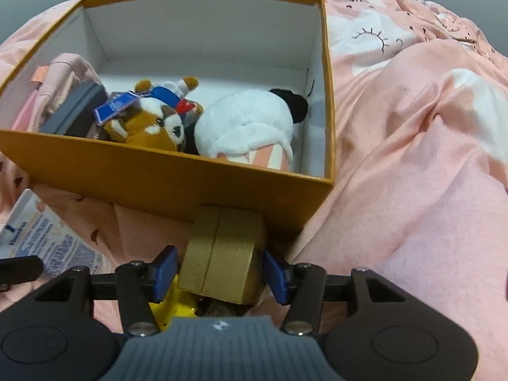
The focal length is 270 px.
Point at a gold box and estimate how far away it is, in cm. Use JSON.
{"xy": [222, 255], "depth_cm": 16.0}
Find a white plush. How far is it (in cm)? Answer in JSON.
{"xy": [247, 128], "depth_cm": 18.8}
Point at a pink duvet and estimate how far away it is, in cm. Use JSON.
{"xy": [420, 163], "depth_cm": 13.5}
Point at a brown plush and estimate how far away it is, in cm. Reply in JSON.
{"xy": [151, 128], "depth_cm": 19.1}
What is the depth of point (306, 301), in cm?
7.0
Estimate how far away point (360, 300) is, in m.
0.064
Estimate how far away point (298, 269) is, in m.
0.100
